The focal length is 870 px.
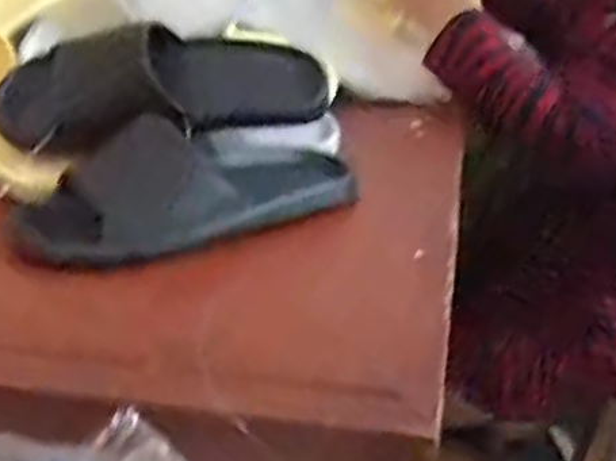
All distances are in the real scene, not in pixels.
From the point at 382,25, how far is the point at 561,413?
682mm

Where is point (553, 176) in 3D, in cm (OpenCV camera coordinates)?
(33.1, -7.3, 116.4)

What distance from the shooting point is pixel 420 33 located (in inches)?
47.58

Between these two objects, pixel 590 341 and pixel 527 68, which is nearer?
pixel 527 68

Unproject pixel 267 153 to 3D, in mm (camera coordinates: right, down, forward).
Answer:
(-36, -69, 804)

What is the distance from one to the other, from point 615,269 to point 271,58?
664mm

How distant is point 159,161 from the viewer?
70.2cm

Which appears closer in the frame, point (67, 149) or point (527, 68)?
point (67, 149)

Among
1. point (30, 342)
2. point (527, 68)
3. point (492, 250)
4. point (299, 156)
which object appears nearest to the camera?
point (30, 342)

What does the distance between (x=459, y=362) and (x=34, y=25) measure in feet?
2.73

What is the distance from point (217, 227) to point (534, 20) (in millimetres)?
951

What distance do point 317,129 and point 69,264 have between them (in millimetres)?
305

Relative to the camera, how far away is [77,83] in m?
0.75

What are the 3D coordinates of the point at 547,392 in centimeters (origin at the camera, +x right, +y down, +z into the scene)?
(38.6, 26.1, 136.5)

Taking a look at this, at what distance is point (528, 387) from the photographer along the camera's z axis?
1.38 meters

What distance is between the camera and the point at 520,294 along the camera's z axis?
4.295 ft

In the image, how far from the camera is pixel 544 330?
132.9cm

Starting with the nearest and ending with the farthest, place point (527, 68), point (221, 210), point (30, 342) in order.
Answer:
point (30, 342), point (221, 210), point (527, 68)

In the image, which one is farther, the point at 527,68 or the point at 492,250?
the point at 492,250

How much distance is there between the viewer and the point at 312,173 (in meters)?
0.82

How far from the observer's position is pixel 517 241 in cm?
126.0

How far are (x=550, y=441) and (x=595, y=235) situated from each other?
1.427ft

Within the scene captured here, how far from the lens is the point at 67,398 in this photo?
536 mm
